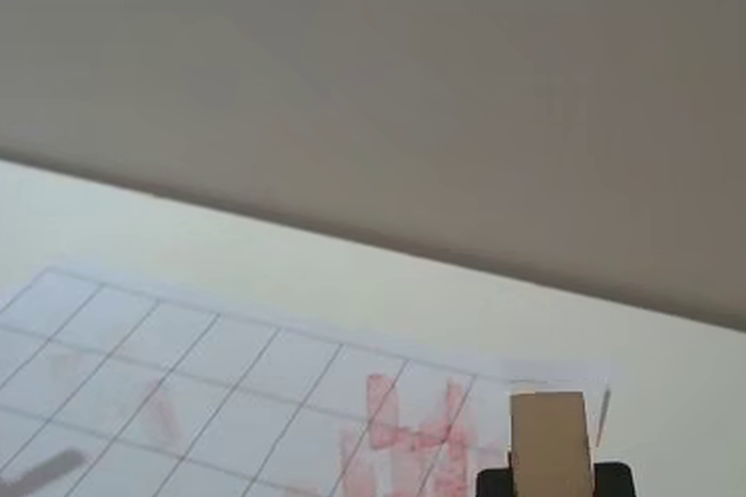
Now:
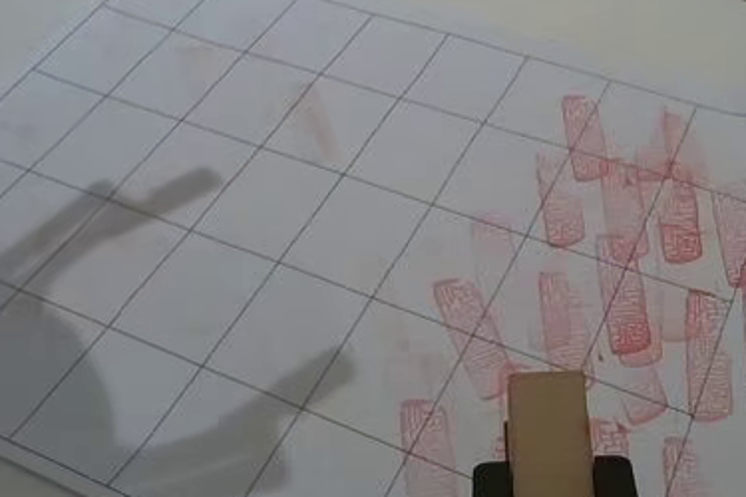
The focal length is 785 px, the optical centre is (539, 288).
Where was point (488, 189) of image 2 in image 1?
[300, 462]
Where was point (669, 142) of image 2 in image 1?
[450, 409]
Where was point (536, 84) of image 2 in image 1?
[345, 368]
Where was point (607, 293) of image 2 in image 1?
out of view
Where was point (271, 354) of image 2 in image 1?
out of view
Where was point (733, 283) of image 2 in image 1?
out of view
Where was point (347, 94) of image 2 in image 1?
[190, 387]
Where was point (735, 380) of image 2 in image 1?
out of view
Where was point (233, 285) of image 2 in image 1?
out of view
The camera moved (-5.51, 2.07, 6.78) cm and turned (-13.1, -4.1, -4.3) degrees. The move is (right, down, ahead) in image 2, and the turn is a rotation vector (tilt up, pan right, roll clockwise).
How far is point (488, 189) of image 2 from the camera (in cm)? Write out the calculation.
Same point in image 1: (300, 462)
Lens distortion: small
Without the rotation = (300, 462) rotated by (13.1, 4.1, 4.3) degrees = (359, 263)
Shift in x = 359 - 488 = -129 px
Pixels from centre = 359 - 539 = -180 px
Depth = (focal length * move right - pixels from centre * move ahead) / shift = (785 * (-5.51) - (-180) * 6.78) / (-129) = (-4325.35 - (-1220.4)) / (-129) = -3104.95 / (-129) = 24.1 cm
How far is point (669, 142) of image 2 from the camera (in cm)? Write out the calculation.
Same point in image 1: (450, 409)
Lens distortion: small
Without the rotation = (450, 409) rotated by (13.1, 4.1, 4.3) degrees = (505, 224)
Shift in x = 505 - 669 = -164 px
Pixels from centre = 505 - 539 = -34 px
Depth = (focal length * move right - pixels from centre * move ahead) / shift = (785 * (-5.51) - (-34) * 6.78) / (-164) = (-4325.35 - (-230.52)) / (-164) = -4094.83 / (-164) = 25.0 cm
